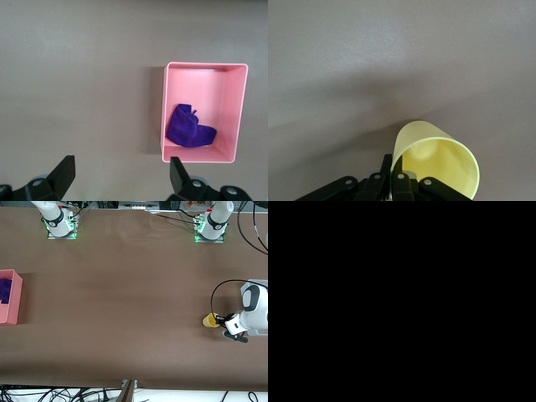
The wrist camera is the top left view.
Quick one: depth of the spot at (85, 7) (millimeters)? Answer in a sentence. Seen from the camera, the spot at (85, 7) lies at a depth of 537 millimeters.
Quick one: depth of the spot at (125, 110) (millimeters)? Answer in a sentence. Seen from the camera, the spot at (125, 110) lies at a depth of 603 millimeters.
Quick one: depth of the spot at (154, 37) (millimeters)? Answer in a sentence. Seen from the camera, the spot at (154, 37) lies at a depth of 555 millimeters.
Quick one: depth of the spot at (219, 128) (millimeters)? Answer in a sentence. Seen from the camera, the spot at (219, 128) lies at a depth of 615 millimeters.
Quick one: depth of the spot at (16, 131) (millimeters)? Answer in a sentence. Seen from the camera, the spot at (16, 131) lies at a depth of 617 millimeters.
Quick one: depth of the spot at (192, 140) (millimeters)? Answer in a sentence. Seen from the camera, the spot at (192, 140) lies at a depth of 589 millimeters.
